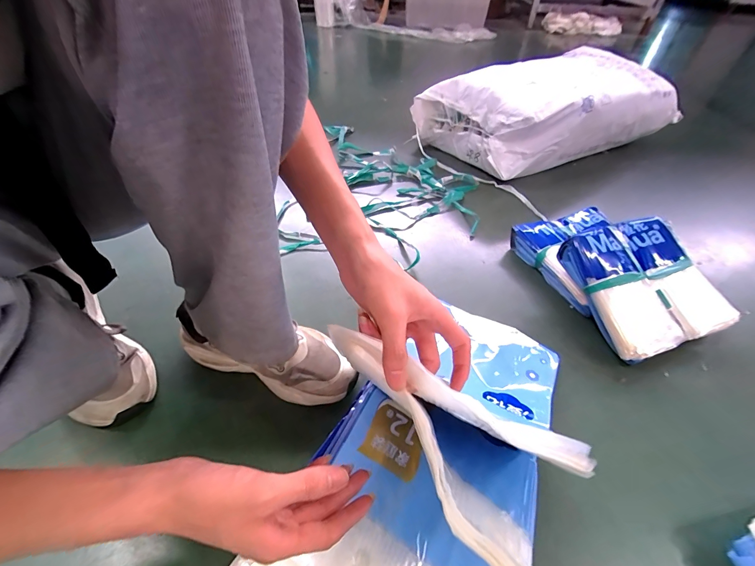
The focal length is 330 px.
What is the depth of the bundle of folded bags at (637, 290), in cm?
56.4
